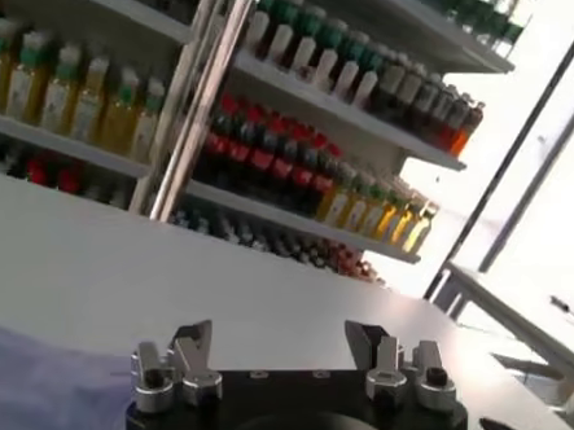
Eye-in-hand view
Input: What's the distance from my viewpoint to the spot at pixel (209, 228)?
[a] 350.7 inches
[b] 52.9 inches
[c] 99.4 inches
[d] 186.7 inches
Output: b
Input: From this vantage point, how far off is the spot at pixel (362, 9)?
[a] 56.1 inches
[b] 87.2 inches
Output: a
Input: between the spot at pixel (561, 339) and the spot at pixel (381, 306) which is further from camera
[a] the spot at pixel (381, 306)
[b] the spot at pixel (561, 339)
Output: b
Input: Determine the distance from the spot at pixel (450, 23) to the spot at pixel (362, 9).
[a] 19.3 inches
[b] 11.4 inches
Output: b
